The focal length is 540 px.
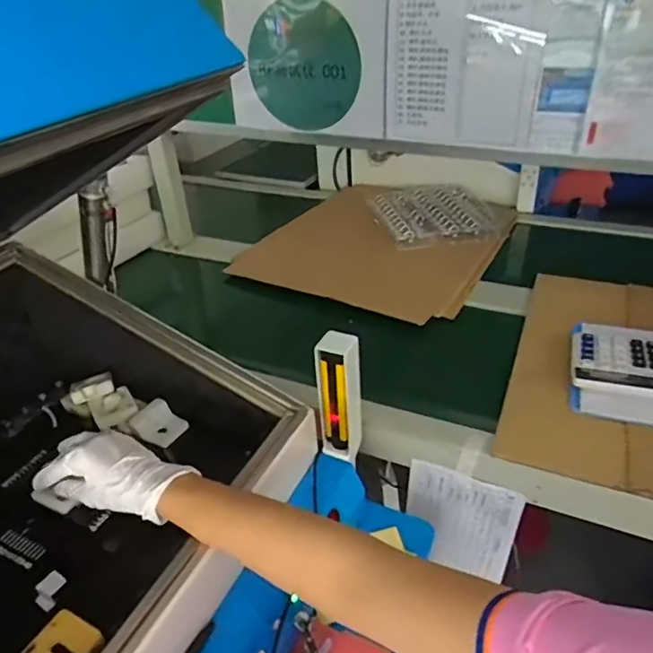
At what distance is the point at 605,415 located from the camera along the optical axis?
2.234 ft

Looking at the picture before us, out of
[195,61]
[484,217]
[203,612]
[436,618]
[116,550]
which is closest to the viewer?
[436,618]

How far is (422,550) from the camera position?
0.65 metres

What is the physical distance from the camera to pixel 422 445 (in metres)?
0.68

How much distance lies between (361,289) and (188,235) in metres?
0.41

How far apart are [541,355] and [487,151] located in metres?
0.30

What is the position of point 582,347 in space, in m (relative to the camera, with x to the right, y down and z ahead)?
(0.358, 0.030, 0.759)

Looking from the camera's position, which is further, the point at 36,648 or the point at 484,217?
the point at 484,217

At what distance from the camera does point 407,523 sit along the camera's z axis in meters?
0.67

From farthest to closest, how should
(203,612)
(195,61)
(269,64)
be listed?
(269,64) > (203,612) > (195,61)

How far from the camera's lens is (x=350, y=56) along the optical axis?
2.588ft

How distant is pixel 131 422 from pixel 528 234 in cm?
91.7

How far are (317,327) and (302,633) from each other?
499 millimetres

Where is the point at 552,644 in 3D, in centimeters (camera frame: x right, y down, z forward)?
(11.1, 15.6, 26.6)

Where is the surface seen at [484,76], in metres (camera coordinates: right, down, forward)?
(0.208, -0.328, 0.711)

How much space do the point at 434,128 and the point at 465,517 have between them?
54.4 cm

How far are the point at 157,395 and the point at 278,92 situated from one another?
0.52 meters

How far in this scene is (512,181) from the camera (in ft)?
3.73

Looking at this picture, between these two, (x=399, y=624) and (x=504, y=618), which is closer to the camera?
(x=504, y=618)

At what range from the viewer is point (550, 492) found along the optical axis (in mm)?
631

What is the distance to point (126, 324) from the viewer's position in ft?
2.14

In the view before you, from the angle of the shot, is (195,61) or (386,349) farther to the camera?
(386,349)

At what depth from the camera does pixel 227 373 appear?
0.64 metres
